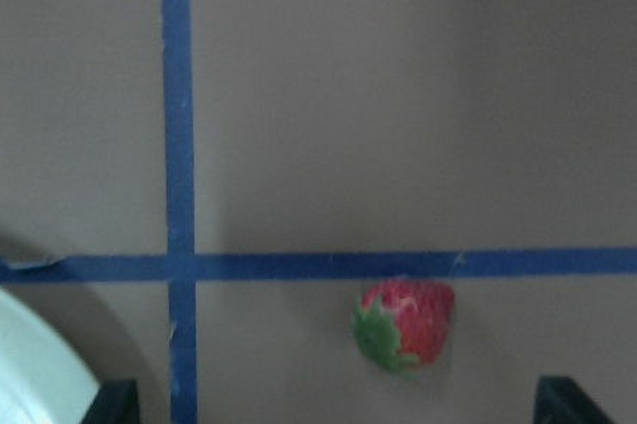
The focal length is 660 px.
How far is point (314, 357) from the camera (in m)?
0.238
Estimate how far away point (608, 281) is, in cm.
23.5
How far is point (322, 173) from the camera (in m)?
0.229
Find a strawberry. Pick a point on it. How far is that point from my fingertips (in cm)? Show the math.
Where the fingertips would meet: pixel (334, 402), depth ≈ 15.9 cm
Strawberry: pixel (403, 316), depth ≈ 20.7 cm
Ahead = object depth − fingertip depth = 20.7 − 15.9 = 4.8 cm
Right of the fingertips ≈ 2.5 cm
Down from the fingertips ≈ -1.6 cm
Distance = √(ahead² + right² + down²) = √(4.8² + 2.5² + (-1.6)²) = 5.6 cm
